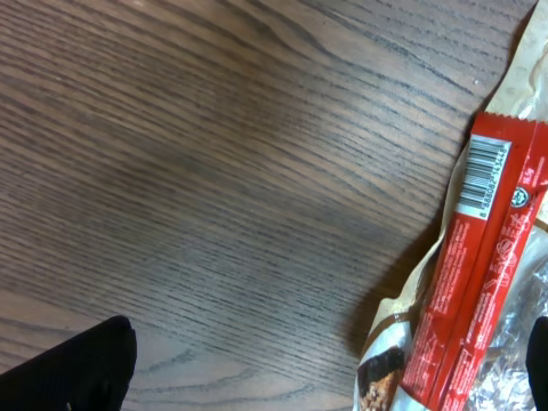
### Which side edge of the image is the barcode close to, left or right?
right

### Which way should the gripper drift, left or right, to steer clear of the barcode?
left

### In standard image coordinates, is the x value of the red bar wrapper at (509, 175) less than half the image width?
no

